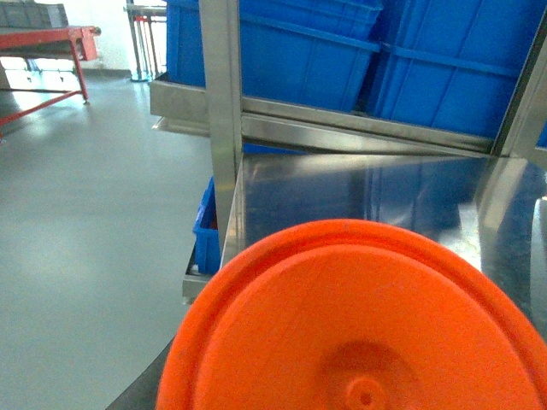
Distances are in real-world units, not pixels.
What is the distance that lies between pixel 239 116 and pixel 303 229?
0.63 meters

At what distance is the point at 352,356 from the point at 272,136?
0.68 meters

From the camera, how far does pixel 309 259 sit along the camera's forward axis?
0.08 metres

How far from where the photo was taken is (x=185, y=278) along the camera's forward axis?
1.00 meters

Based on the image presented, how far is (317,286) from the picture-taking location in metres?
0.08

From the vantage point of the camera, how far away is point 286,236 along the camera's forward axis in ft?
0.29

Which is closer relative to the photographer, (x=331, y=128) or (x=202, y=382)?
(x=202, y=382)

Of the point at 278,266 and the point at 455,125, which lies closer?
the point at 278,266

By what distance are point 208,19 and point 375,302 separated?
639 mm

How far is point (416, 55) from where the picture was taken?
0.71 m

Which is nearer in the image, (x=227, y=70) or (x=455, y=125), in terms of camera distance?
(x=227, y=70)

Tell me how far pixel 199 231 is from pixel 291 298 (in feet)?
3.01

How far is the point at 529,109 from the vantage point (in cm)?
69.2

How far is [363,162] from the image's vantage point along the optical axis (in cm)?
69.9

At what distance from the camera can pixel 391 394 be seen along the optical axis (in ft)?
0.25

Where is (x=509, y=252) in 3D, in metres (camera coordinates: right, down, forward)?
(0.309, 0.054, 0.458)

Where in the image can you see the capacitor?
[359, 334]

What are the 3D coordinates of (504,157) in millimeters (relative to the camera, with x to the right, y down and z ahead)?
(495, -120, 750)
